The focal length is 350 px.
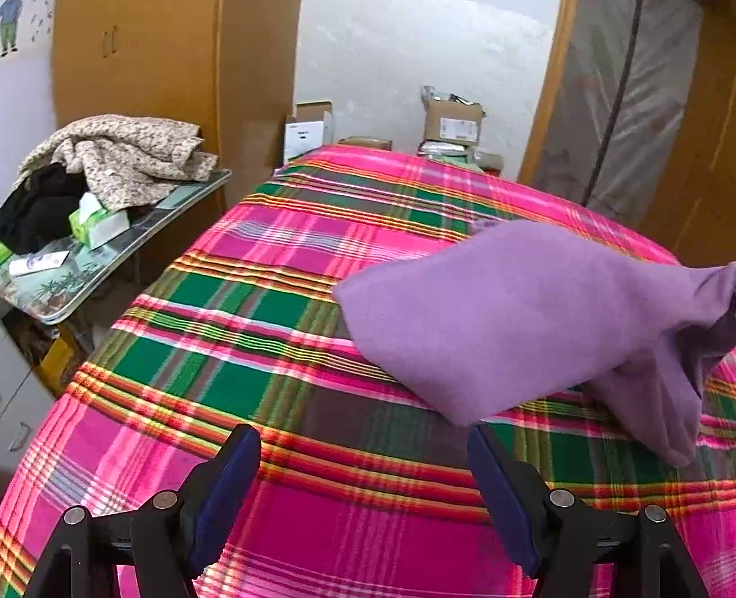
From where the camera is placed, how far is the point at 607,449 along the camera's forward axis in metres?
0.184

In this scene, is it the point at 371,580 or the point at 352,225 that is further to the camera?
the point at 352,225

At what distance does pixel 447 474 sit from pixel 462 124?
1206mm

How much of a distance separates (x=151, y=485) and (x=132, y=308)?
0.510ft

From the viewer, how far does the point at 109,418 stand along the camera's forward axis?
0.537ft

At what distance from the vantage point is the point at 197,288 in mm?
263

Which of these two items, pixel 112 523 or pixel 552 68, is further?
pixel 552 68

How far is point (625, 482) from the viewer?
163 mm

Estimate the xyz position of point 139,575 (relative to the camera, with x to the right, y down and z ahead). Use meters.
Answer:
(-0.046, 0.052, 0.040)

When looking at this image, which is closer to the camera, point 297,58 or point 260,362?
point 260,362

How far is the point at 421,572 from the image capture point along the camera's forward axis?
12.6cm

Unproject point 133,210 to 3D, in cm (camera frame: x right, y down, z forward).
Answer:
(-51.9, -21.2, 62.9)

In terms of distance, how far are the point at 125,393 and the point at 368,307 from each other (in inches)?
6.94

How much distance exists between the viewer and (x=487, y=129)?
118.6 cm

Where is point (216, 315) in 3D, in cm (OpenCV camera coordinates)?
(-11.3, 1.1, 24.1)

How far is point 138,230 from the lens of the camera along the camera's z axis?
569 millimetres

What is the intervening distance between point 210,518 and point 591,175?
1894 mm

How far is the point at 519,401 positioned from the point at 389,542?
0.378 feet

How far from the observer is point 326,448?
0.573ft

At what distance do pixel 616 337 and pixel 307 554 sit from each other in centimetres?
21.6

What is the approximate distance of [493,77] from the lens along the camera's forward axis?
1.060m

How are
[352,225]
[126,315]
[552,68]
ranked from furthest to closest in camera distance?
[552,68], [352,225], [126,315]

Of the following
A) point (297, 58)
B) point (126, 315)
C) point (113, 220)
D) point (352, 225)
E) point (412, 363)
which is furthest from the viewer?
point (297, 58)
